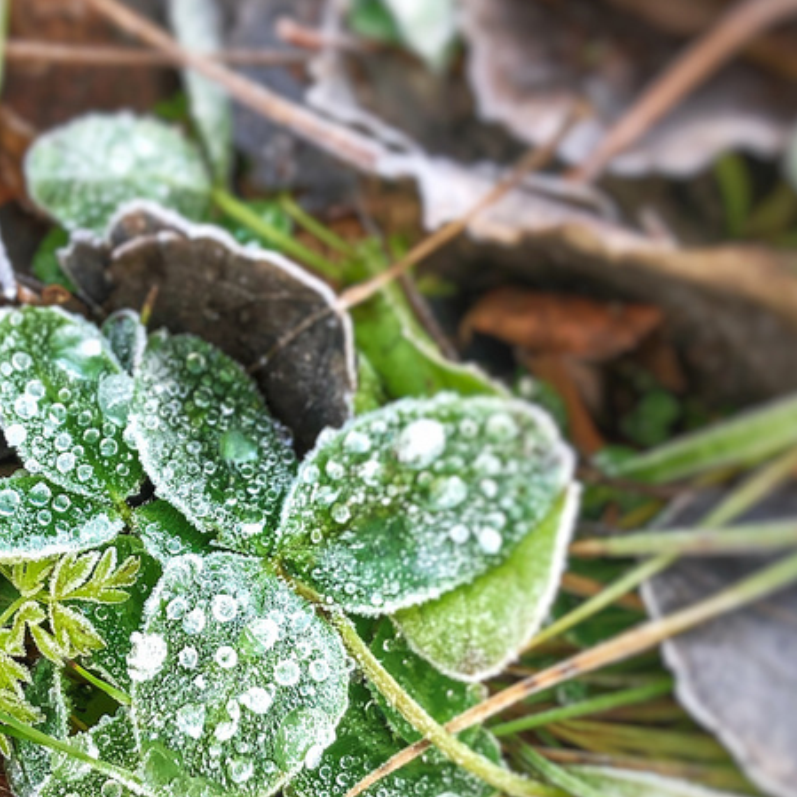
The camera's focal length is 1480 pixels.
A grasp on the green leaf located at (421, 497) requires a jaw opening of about 1.8 centimetres.
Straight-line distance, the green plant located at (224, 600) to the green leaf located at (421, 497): 2.1 centimetres.
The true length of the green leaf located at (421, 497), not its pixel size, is 2.7 centimetres.
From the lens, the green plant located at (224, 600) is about 13.0 centimetres away.
